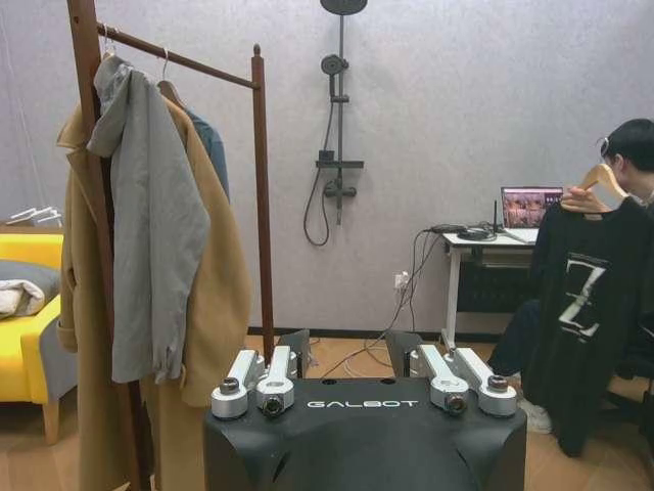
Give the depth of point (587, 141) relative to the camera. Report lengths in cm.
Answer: Depth: 225.9 centimeters.
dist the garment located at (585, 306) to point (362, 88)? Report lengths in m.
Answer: I'd say 1.600 meters.
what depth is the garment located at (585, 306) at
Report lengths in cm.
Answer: I'd estimate 140.4 centimeters.
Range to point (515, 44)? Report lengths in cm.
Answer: The camera is 218.6 centimeters from point (515, 44).
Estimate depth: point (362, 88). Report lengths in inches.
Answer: I'd say 90.2 inches.
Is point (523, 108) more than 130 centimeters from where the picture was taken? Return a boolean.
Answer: True
